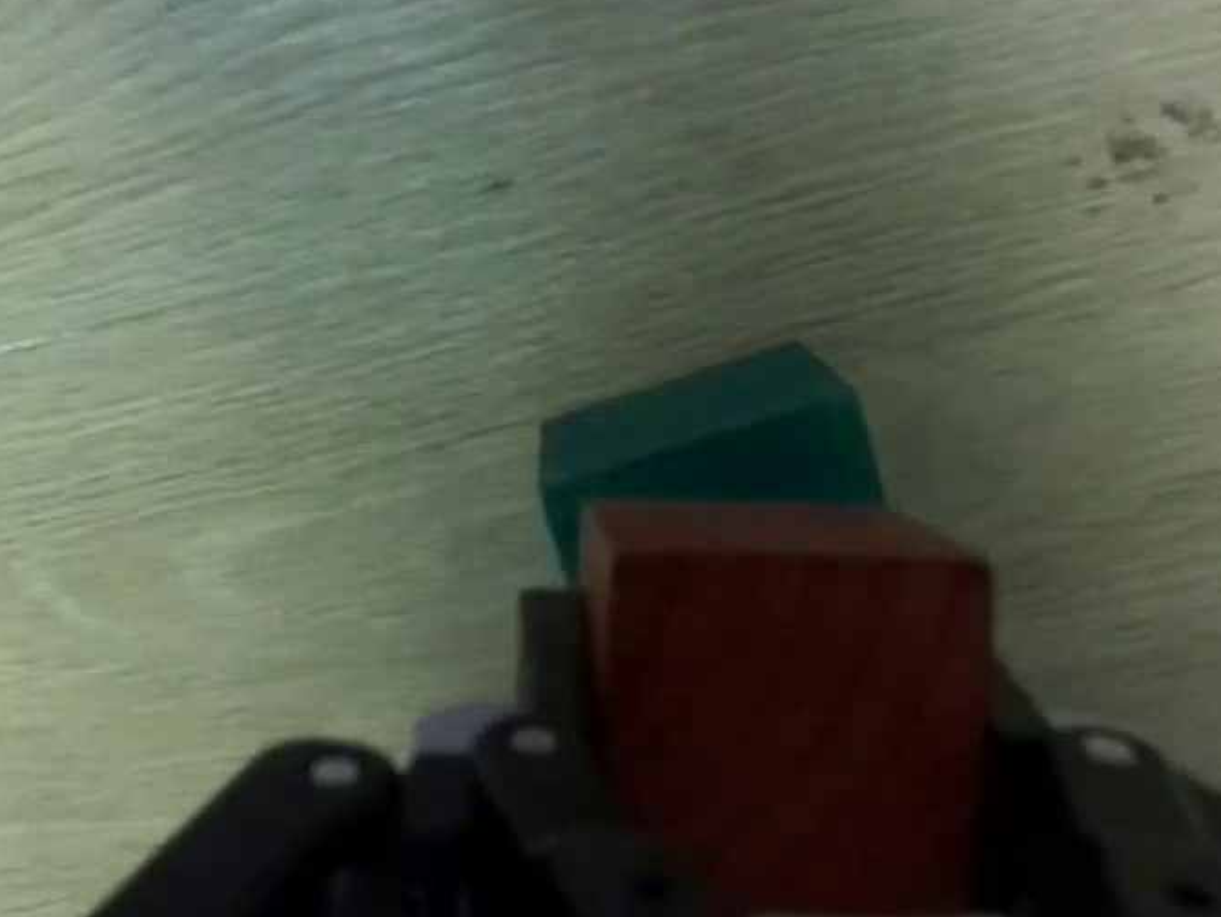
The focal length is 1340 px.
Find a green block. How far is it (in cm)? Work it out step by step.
Location: (704, 432)
Opposite edges: (538, 488), (864, 419)
Size in the image = sqrt((864 - 538)^2 + (488 - 419)^2) = 333 px
True size ≈ 4.9 cm
Depth = focal length * true size / size in the image = 1340 * 4.9 / 333 = 19.7 cm
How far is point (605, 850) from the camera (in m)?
0.102
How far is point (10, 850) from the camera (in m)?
0.286
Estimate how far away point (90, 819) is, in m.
0.283
